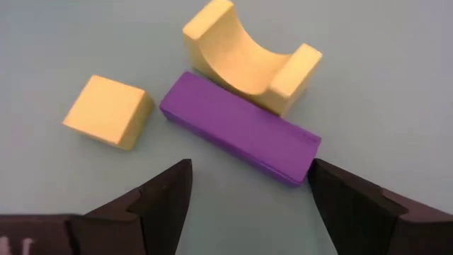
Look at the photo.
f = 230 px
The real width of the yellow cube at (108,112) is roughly 3 centimeters.
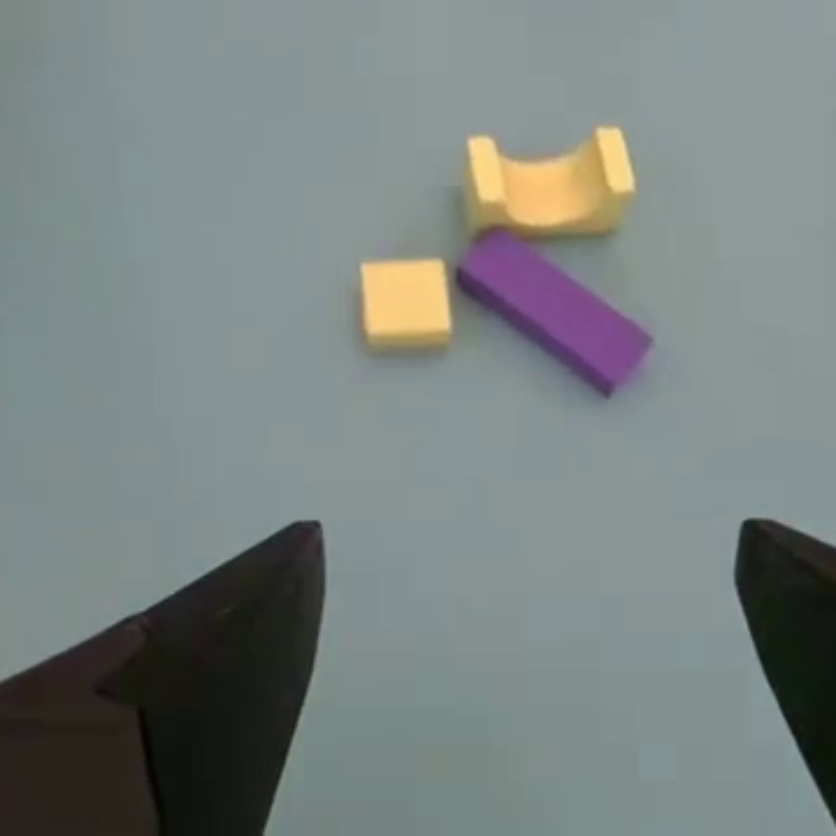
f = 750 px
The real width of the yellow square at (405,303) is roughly 3 centimeters.
